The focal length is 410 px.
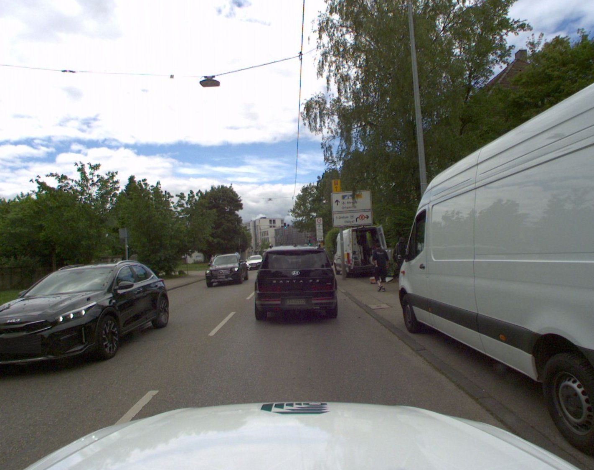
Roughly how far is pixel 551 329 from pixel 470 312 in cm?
148

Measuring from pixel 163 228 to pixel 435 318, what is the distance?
2641 centimetres

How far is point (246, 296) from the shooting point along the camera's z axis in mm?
14393

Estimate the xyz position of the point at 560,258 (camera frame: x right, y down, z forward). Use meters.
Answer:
(1.94, 0.17, 3.02)

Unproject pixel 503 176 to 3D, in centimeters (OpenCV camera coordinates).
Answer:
(194, -54, 389)

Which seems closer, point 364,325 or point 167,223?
point 364,325

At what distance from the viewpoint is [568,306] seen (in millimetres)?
2923

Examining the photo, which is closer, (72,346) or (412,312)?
(72,346)

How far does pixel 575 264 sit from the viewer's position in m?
2.84

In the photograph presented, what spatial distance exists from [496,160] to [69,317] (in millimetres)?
5956

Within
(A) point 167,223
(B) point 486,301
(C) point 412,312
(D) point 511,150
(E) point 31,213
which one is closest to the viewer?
(D) point 511,150

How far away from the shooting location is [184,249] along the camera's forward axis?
32869 mm

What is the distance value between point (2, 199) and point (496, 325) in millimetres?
31934

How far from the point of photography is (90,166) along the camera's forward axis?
19.1 metres

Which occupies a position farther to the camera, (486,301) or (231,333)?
(231,333)

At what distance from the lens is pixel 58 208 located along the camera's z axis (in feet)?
60.5

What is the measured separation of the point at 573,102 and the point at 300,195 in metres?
58.7

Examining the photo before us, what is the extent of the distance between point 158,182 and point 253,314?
2228 cm

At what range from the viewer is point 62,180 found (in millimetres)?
18310

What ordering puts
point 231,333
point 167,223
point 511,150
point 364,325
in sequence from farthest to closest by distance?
point 167,223, point 364,325, point 231,333, point 511,150

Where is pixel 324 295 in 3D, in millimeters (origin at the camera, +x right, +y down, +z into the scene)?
(569, 1261, 8509)

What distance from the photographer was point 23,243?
25.2 m

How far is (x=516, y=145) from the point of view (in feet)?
12.2
